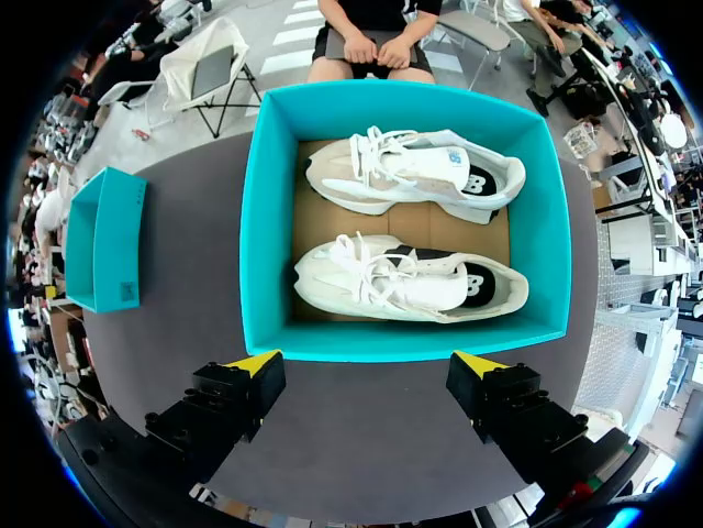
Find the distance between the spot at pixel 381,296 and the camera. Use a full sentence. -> The photo places the spot at pixel 381,296 at a depth of 246 mm.
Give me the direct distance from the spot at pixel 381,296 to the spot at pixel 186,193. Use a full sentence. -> The straight-line distance between the spot at pixel 381,296 and the spot at pixel 186,193 is 423 mm.
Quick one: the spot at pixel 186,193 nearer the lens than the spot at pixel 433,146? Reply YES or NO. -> NO
